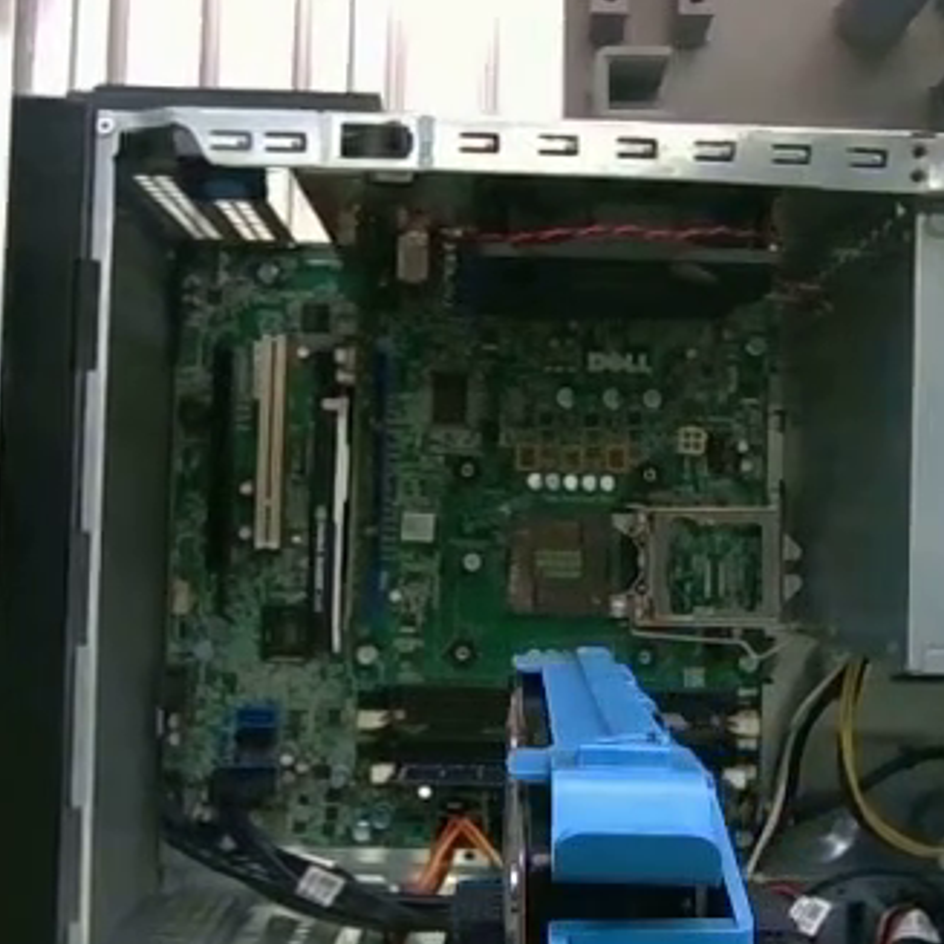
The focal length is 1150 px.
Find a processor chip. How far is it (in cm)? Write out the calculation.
Position in the image: (555, 552)
Edges: (509, 563), (610, 568)
Size in the image = sqrt((610 - 509)^2 + (568 - 563)^2) = 101 px
True size ≈ 4.1 cm
Depth = focal length * true size / size in the image = 1150 * 4.1 / 101 = 46.7 cm
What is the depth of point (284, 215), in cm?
42.4
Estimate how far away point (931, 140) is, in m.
0.325
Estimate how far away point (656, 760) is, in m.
0.141
